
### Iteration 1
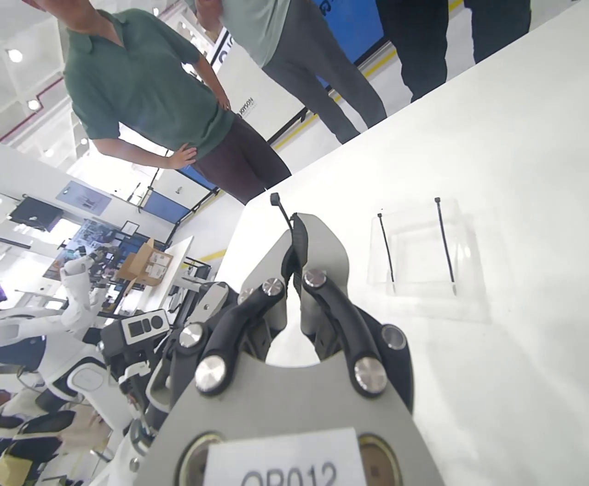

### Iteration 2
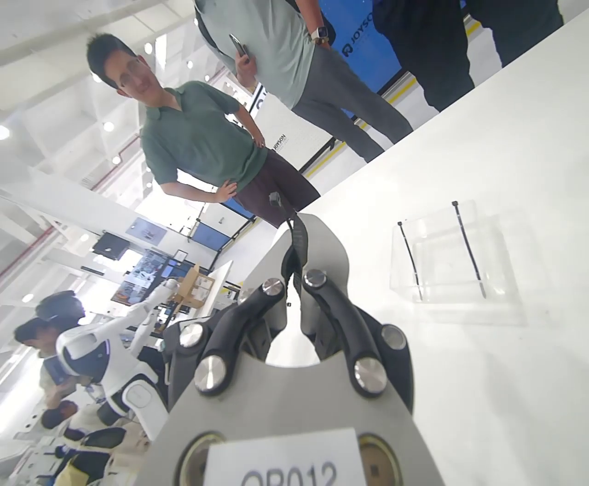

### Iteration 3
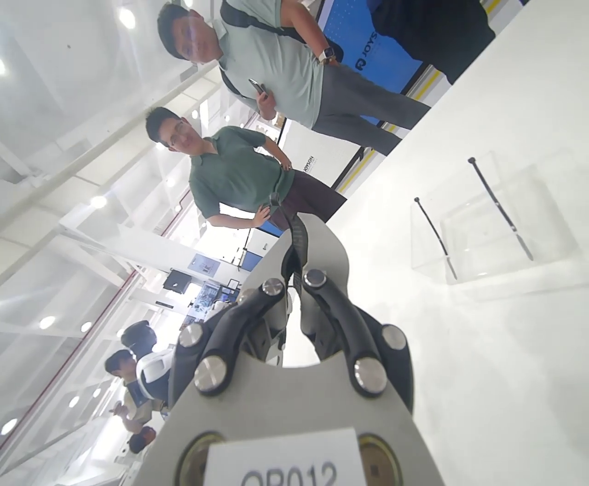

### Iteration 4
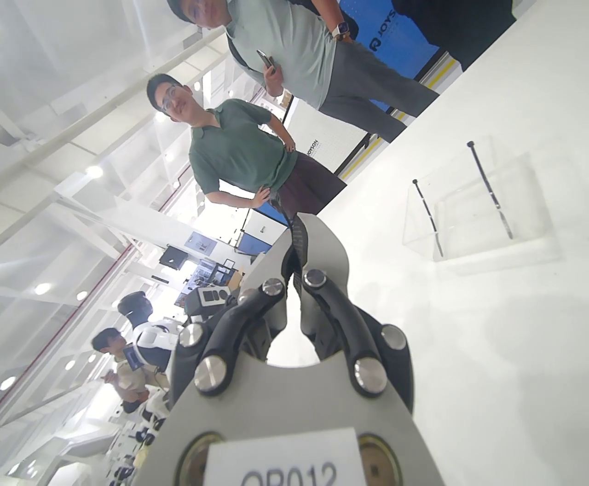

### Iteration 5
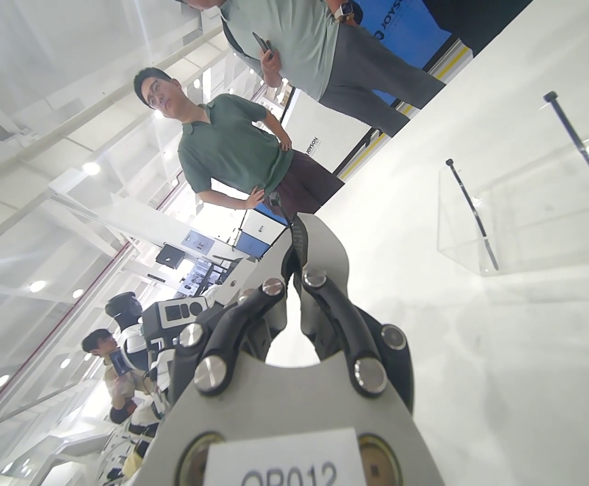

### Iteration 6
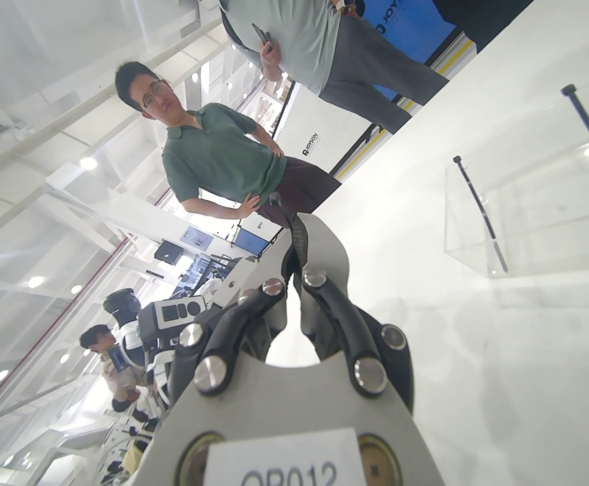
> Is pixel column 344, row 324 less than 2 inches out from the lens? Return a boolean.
False
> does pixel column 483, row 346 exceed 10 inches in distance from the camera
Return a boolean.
False
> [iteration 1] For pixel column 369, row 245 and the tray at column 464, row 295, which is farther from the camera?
Pixel column 369, row 245.
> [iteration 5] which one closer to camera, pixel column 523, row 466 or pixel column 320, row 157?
Pixel column 523, row 466.
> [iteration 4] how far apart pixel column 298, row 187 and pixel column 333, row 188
Roughly 8 inches.
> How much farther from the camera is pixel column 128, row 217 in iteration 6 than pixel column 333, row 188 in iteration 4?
77 inches.
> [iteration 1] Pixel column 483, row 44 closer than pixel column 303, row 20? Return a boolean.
True
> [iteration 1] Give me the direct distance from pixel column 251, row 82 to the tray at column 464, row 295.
Roughly 102 inches.
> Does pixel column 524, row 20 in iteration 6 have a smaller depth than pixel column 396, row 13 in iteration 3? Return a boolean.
True
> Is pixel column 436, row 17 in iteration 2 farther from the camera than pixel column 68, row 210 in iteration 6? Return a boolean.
False
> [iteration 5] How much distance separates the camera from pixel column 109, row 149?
Roughly 118 inches.
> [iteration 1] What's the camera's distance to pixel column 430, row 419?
Roughly 7 inches.
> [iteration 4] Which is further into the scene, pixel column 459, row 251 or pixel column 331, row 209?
Pixel column 331, row 209.
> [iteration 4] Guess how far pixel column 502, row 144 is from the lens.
Roughly 9 inches.
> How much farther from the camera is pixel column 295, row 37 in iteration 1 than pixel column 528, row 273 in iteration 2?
25 inches.
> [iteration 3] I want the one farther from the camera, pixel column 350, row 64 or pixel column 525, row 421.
Pixel column 350, row 64.
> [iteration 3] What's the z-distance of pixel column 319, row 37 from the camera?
Roughly 33 inches.
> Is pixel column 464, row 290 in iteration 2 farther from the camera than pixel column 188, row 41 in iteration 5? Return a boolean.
False
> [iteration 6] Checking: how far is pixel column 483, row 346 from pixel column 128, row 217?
Roughly 160 inches.
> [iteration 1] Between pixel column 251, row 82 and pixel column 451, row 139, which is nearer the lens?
Pixel column 451, row 139.
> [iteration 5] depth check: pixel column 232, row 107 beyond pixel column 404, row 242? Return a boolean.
True
